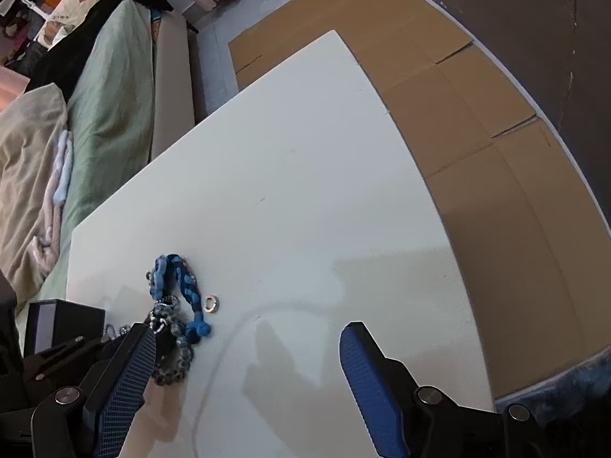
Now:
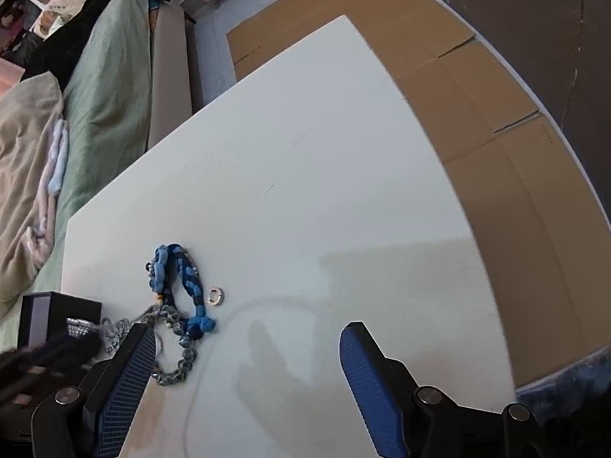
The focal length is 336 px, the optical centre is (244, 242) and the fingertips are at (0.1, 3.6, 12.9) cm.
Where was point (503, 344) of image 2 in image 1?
[480, 351]
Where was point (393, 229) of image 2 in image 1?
[378, 238]
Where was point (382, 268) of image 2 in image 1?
[369, 275]
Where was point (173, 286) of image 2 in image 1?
[172, 293]
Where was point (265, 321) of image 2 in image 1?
[272, 322]
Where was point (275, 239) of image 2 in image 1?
[268, 248]
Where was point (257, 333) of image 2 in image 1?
[264, 334]
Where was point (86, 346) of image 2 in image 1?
[90, 351]
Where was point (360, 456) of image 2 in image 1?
out of view
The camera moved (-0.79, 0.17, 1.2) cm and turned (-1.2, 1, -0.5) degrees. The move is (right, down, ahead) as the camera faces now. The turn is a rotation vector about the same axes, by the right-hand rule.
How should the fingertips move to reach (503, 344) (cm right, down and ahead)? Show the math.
Match in image 1: (480, 351)
Lens distortion: too large to triangulate
Depth ≈ 11.0 cm
Right of the camera ≈ 11.4 cm
Down from the camera ≈ 4.5 cm
Offset = (right, down, depth) − fingertips = (11.4, 4.5, 11.0) − (0.1, 3.6, 12.9) = (11.3, 0.9, -1.9) cm
Between the fingers? no
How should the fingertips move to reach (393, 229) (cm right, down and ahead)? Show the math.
Match in image 1: (378, 238)
Lens distortion: too large to triangulate
Depth ≈ 16.2 cm
Right of the camera ≈ 7.7 cm
Down from the camera ≈ -0.7 cm
Offset = (right, down, depth) − fingertips = (7.7, -0.7, 16.2) − (0.1, 3.6, 12.9) = (7.6, -4.3, 3.3) cm
Between the fingers? no
